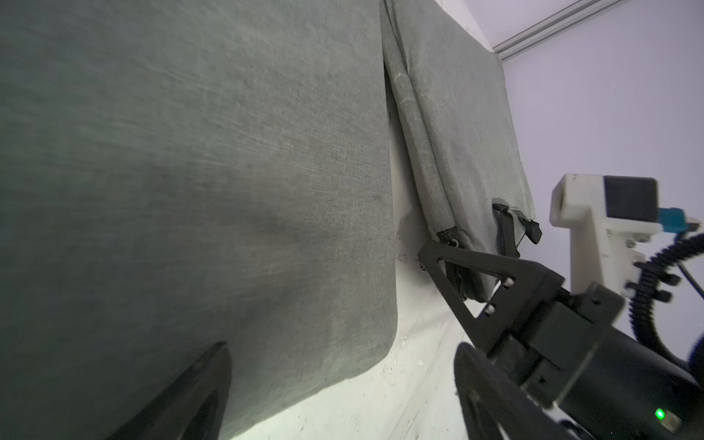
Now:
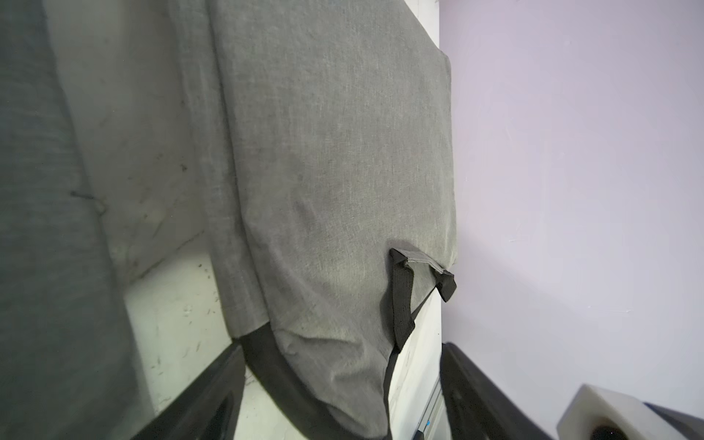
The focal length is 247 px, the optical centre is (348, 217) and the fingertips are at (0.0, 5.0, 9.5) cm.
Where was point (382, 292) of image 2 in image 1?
[495, 234]
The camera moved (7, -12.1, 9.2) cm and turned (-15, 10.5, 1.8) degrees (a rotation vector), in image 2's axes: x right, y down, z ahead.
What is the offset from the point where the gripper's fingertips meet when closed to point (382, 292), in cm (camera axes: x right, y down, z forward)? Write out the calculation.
In image 1: (495, 234)
Lens distortion: small
With the camera's turn undone = (495, 234) rotated by (15, -10.5, -1.8) degrees = (440, 166)
Shift in y = 166 - 292 = -126 px
Pixels from centre = 166 - 217 = -51 px
Depth = (focal length * move down - pixels from centre * move ahead) / shift = (247 * (-12.1) - (-51) * 9.2) / (-126) = (-2988.7 - (-469.2)) / (-126) = -2519.5 / (-126) = 20.0 cm
Right of the camera ~ 2.8 cm
Down from the camera ~ 5.7 cm
From the fingertips = (right, down, depth) - fingertips = (2.8, 5.7, 20.0) - (0.0, 5.0, 9.5) = (2.8, 0.7, 10.5) cm
Between the fingers? no
